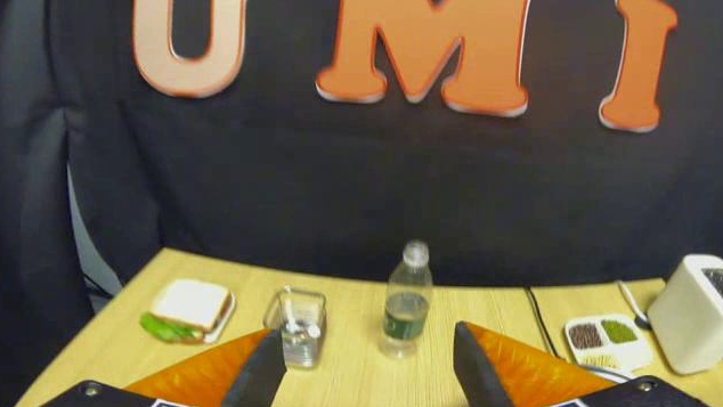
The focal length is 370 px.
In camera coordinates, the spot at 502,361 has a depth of 12 centimetres.
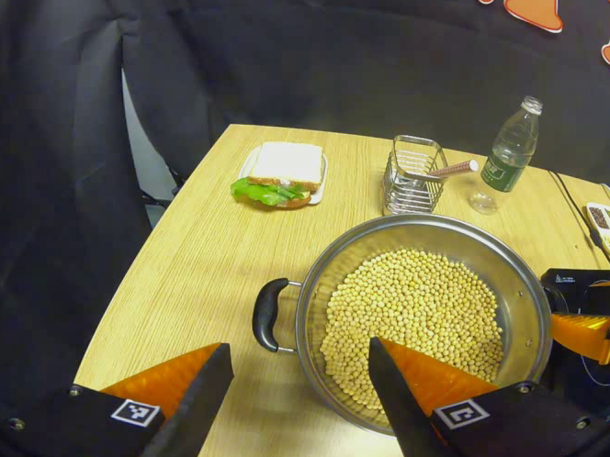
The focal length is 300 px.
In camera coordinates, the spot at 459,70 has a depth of 41 centimetres.
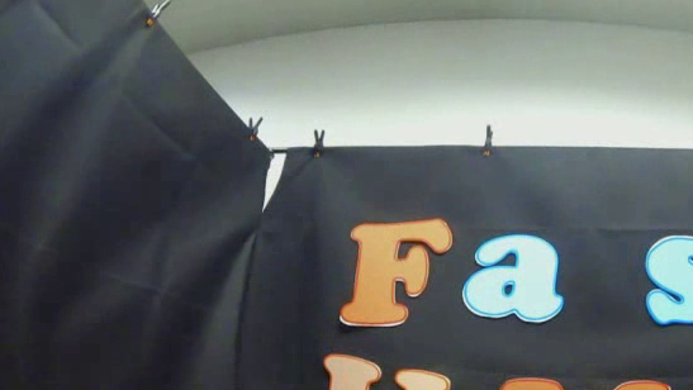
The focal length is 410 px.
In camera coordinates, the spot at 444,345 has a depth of 51 centimetres.
